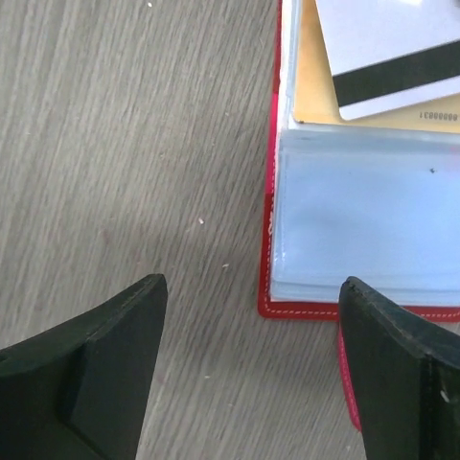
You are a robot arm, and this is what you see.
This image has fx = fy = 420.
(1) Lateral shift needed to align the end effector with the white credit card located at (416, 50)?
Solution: 63 mm right.
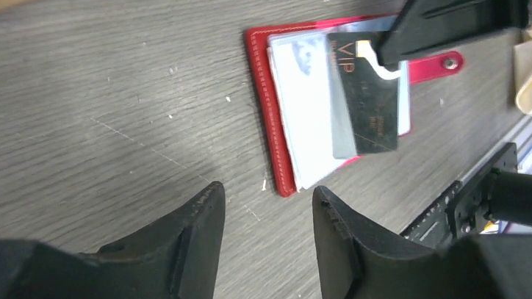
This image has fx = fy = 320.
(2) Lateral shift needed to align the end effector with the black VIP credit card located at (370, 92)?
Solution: 71 mm right.
